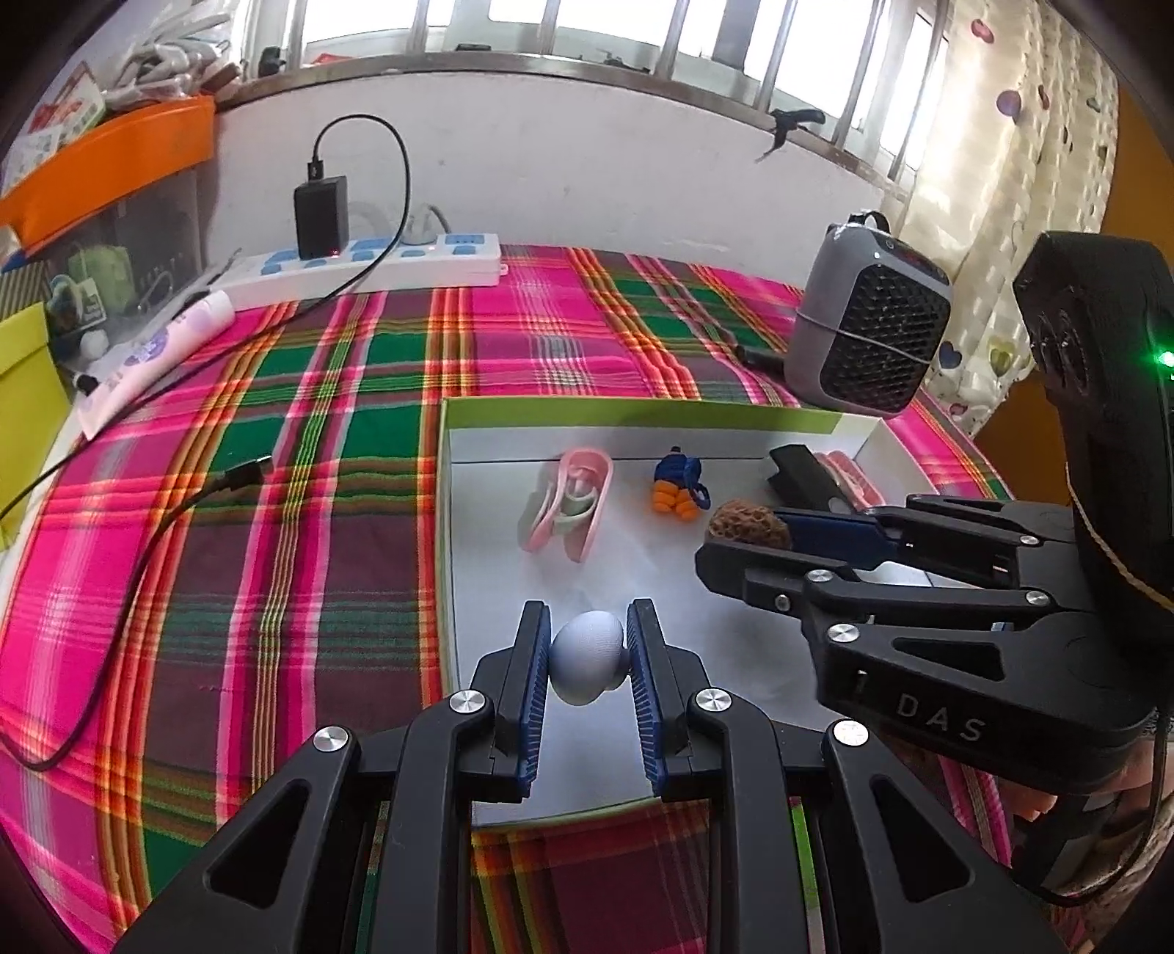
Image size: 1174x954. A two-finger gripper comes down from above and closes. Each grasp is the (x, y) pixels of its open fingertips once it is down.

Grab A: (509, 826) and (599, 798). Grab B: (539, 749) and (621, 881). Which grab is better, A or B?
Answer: B

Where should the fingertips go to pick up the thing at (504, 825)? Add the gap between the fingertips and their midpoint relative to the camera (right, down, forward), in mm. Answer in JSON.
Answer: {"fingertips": [[550, 778], [566, 862]], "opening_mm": 25, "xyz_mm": [-8, 87, 100]}

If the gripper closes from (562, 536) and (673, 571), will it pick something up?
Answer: No

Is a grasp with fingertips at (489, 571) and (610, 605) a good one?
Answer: No

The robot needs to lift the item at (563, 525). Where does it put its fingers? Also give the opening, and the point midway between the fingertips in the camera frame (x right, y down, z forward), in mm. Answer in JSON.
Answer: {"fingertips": [[519, 496], [626, 525]], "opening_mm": 44, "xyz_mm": [-6, 5, 179]}

